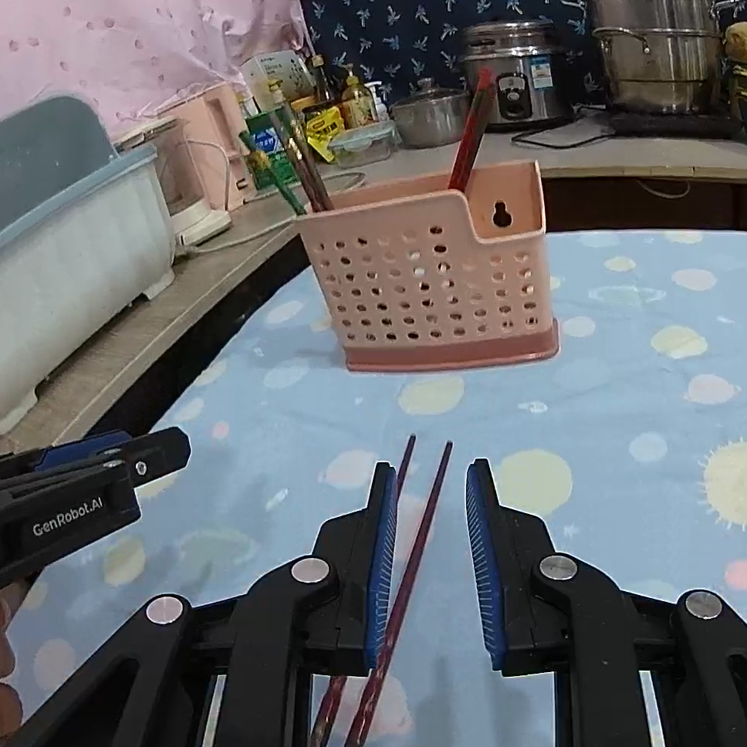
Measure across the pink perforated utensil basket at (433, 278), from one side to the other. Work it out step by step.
Physical size: about 15.8 cm
Edge pixels: (415, 177), (442, 369)
Apparent size = sqrt((442 - 415)^2 + (369 - 177)^2) = 194 px
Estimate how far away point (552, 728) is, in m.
0.16
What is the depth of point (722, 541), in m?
0.21
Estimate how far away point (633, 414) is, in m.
0.30
